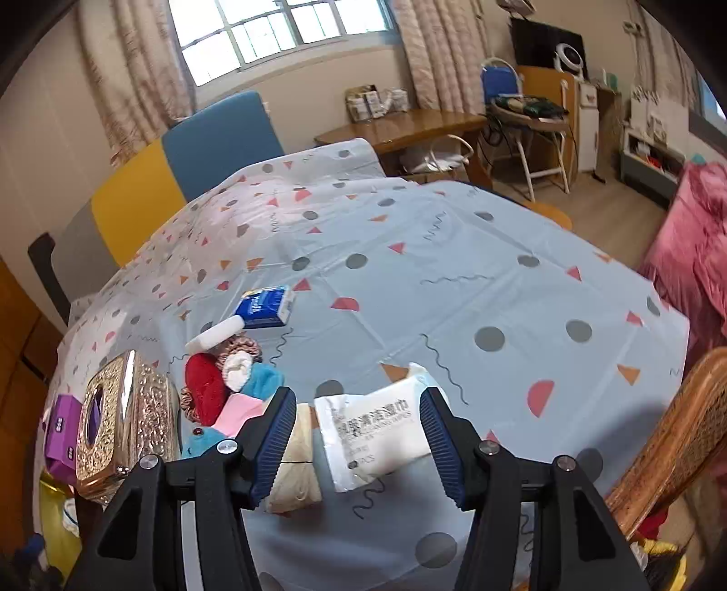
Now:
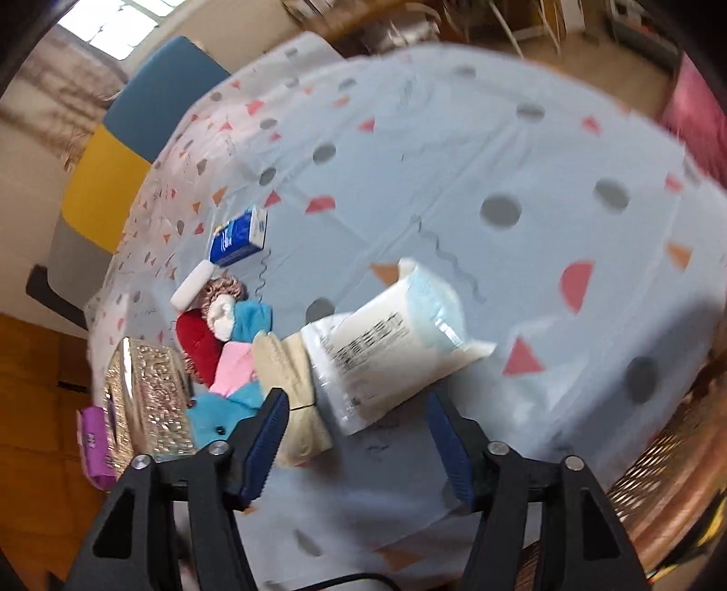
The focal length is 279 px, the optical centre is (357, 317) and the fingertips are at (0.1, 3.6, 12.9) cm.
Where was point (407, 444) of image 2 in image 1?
[390, 507]
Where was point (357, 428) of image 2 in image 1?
[349, 487]
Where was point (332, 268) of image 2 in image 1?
[347, 358]
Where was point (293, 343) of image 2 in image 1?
[301, 410]
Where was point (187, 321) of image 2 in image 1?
[201, 362]
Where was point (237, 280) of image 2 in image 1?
[257, 344]
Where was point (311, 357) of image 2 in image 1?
[320, 423]
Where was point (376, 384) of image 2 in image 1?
[376, 452]
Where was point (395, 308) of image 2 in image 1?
[402, 396]
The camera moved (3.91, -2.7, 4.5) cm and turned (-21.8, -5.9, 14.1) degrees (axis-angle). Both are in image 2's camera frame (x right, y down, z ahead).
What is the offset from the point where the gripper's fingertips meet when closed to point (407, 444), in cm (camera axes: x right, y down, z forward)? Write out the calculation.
In image 1: (390, 507)
Lens distortion: too large to triangulate
Estimated depth ≈ 17.4 cm
Right of the camera ≈ 3.4 cm
Down from the camera ≈ 8.6 cm
Offset = (right, down, depth) - fingertips = (3.4, 8.6, 17.4) - (0.1, 3.6, 12.9) = (3.3, 5.0, 4.5) cm
Would the fingertips close on that exact spot? no
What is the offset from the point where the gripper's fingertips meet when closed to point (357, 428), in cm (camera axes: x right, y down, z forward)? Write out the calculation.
In image 1: (349, 487)
Lens distortion: too large to triangulate
Estimated depth ≈ 18.6 cm
Right of the camera ≈ 0.0 cm
Down from the camera ≈ 7.8 cm
Offset = (right, down, depth) - fingertips = (0.0, 7.8, 18.6) - (0.1, 3.6, 12.9) = (-0.1, 4.2, 5.7) cm
Would the fingertips close on that exact spot? no
